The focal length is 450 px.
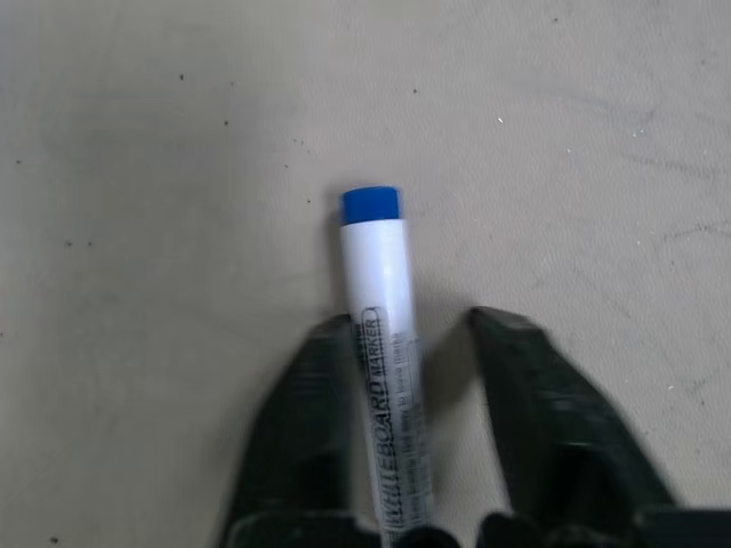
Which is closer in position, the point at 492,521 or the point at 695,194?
the point at 492,521

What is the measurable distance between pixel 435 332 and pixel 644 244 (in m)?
0.053

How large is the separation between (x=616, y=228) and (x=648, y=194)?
11 mm

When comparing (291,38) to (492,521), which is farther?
(291,38)

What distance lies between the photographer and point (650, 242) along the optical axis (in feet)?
0.345

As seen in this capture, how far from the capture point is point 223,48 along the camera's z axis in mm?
102

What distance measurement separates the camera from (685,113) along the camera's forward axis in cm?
10.3

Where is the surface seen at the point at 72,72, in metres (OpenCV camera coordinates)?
(-0.068, -0.048, 0.104)

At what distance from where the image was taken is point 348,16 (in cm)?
10.1

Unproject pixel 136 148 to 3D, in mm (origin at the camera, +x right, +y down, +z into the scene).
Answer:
(-53, -30, 104)

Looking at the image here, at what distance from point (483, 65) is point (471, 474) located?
0.096 metres

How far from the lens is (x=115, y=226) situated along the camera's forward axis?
105mm

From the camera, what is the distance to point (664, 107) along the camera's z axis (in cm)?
10.3

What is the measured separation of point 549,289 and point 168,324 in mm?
90

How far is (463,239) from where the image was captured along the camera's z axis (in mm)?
104

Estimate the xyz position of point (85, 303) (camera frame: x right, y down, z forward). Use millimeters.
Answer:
(-67, 6, 106)

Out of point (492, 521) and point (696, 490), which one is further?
point (696, 490)

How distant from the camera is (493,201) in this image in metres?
0.103

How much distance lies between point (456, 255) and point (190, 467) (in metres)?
0.081

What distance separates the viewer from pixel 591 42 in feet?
0.334

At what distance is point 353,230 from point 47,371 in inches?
3.24
